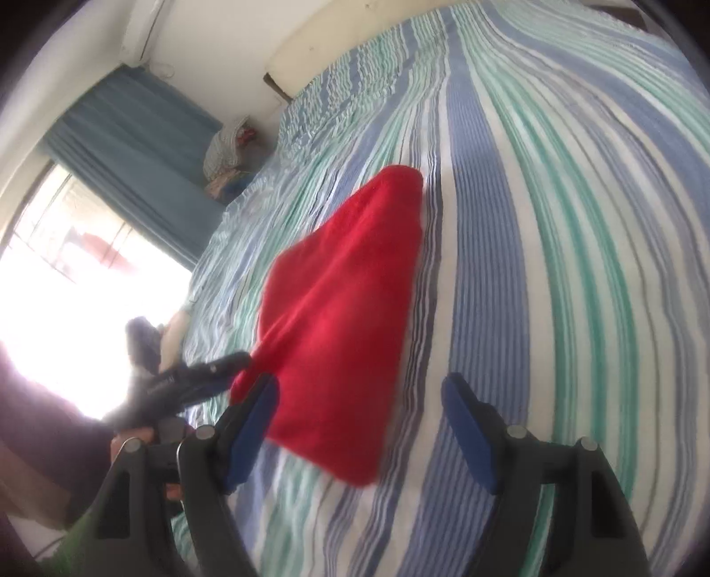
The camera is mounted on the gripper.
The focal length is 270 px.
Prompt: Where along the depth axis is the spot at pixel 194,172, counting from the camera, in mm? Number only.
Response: 1701

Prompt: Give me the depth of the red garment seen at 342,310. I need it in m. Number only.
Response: 0.19

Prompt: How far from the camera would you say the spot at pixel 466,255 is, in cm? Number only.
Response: 18

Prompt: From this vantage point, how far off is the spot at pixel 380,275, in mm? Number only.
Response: 193

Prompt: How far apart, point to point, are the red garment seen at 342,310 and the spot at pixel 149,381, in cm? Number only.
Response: 18

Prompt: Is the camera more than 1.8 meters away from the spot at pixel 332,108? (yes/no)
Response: no

